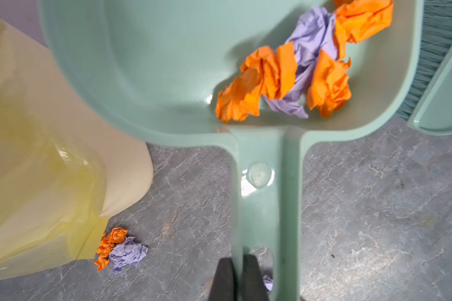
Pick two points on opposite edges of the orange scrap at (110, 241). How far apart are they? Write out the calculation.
Physical size ≈ 6.6 cm
Endpoints: (95, 264), (120, 227)
Size in pixels = sqrt((120 - 95)^2 + (264 - 227)^2) = 45 px
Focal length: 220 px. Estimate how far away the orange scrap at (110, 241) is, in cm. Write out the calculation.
Depth = focal length * physical size / size in pixels = 220 * 6.6 / 45 = 32.3 cm
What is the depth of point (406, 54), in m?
0.094
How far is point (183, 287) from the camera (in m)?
0.335
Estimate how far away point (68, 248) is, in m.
0.204
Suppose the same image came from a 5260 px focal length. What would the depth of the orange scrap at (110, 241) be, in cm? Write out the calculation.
Depth = focal length * physical size / size in pixels = 5260 * 6.6 / 45 = 771.5 cm
